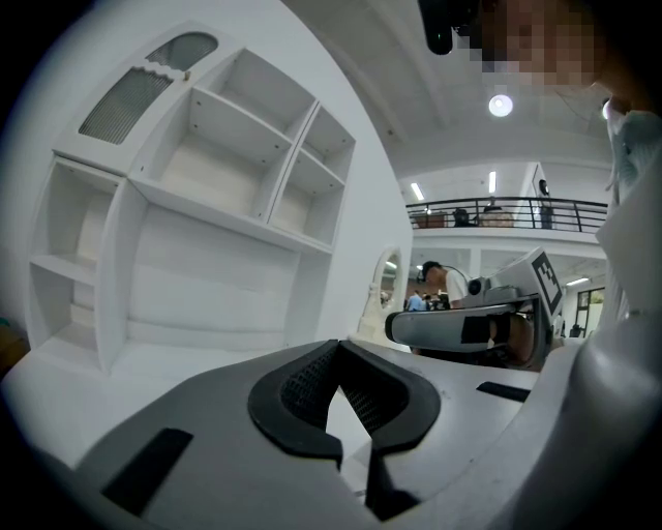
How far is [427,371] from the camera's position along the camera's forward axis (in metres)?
0.061

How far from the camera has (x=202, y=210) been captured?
35.6 centimetres

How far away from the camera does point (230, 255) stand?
56.5cm

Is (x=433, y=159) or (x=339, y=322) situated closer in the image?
(x=339, y=322)

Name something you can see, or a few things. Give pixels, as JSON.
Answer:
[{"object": "person", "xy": [434, 280]}]

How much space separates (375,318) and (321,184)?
45.68 inches

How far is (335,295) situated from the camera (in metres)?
0.997

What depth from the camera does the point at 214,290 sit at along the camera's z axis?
52.4 centimetres

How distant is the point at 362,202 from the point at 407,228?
1.112 meters

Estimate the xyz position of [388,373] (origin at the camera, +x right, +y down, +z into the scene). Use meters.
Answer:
(0.026, 0.052, 0.064)

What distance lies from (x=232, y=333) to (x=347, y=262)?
784 mm

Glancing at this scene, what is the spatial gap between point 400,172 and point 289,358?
5.427m

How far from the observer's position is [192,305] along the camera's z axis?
0.462m

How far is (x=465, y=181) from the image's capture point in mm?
3436

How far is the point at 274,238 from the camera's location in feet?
1.833

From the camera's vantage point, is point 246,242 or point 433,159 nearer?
point 246,242

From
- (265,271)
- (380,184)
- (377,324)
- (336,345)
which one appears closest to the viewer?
(336,345)

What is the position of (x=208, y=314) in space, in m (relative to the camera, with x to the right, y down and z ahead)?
(-0.493, 0.197, 0.503)
